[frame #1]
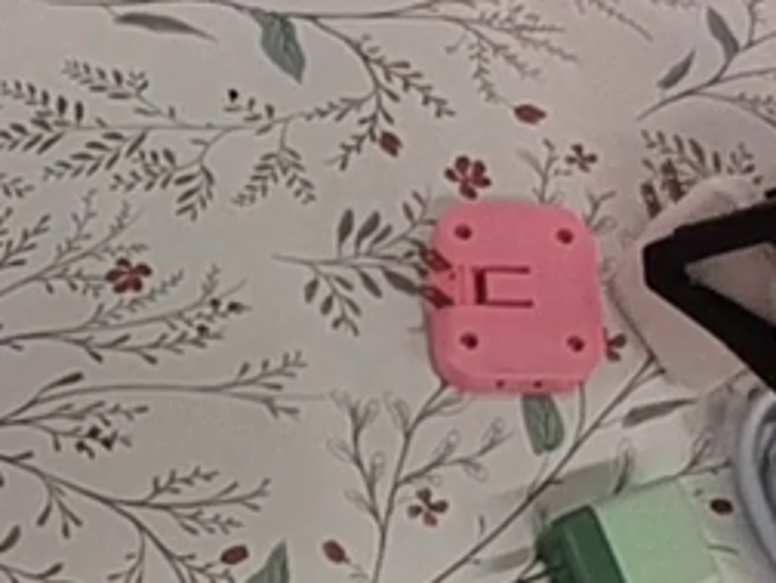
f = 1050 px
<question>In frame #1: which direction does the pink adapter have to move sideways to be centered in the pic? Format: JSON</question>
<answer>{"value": "left"}</answer>
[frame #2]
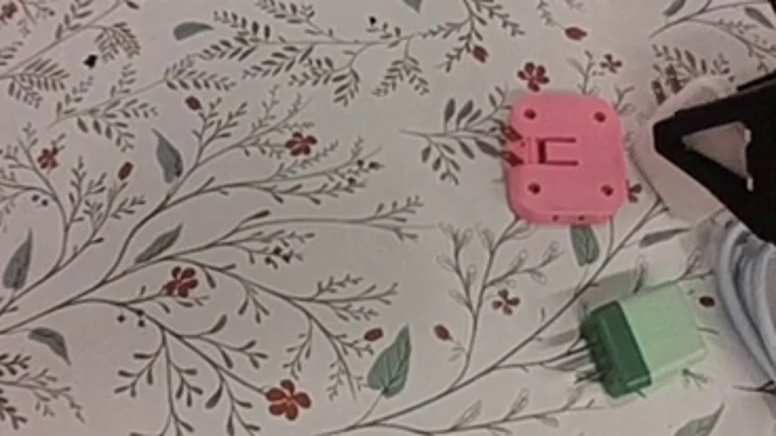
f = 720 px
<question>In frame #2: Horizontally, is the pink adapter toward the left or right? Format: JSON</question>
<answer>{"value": "right"}</answer>
